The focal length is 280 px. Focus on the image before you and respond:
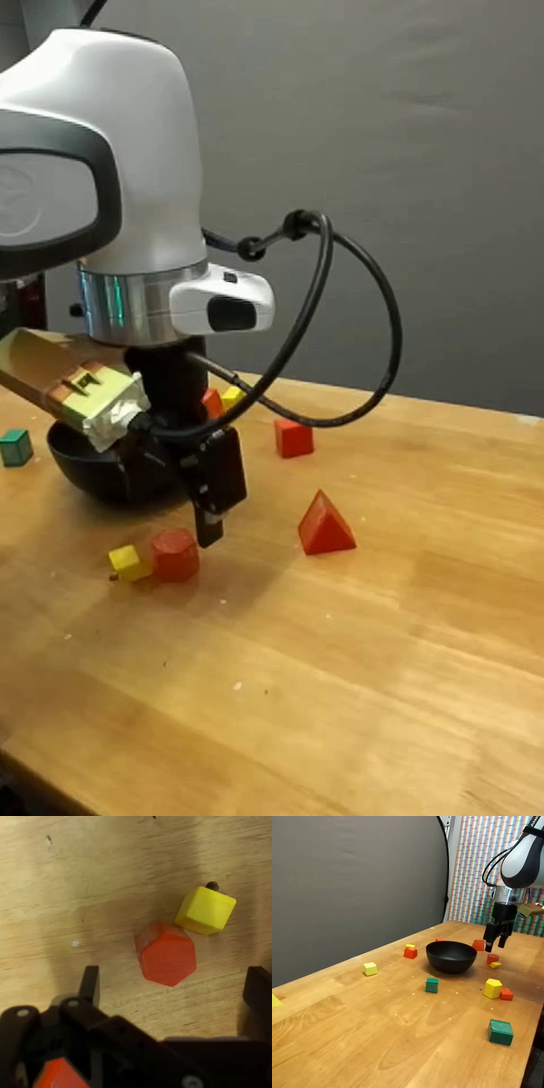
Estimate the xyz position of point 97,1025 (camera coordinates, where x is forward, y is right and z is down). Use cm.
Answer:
(9.2, -1.3, 2.5)

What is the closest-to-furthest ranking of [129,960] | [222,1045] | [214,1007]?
[222,1045] < [129,960] < [214,1007]

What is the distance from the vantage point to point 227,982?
0.224m

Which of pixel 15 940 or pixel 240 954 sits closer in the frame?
pixel 15 940

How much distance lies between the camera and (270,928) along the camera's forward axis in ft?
0.690

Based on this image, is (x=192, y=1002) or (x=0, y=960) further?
(x=192, y=1002)

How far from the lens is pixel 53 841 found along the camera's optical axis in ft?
0.562

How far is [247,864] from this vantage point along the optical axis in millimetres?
191

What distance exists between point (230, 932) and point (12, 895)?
155 millimetres

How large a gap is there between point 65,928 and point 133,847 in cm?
7.1

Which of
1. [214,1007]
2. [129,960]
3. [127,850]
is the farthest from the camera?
[214,1007]

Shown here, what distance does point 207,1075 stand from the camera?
0.238ft

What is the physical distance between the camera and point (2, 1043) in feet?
0.288

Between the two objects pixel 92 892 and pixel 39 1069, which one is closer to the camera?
pixel 39 1069

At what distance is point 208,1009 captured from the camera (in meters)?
0.232

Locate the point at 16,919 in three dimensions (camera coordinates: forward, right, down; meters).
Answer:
(0.186, -0.082, -0.022)

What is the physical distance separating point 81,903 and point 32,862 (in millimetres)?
39

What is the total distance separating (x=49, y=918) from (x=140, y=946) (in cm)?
6.6

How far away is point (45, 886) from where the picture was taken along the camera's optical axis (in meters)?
0.181

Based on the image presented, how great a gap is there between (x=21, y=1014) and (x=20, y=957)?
0.343ft

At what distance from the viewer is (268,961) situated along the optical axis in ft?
0.724

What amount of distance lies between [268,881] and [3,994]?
0.685ft

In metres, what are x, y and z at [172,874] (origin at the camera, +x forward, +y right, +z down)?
(0.187, 0.024, -0.052)
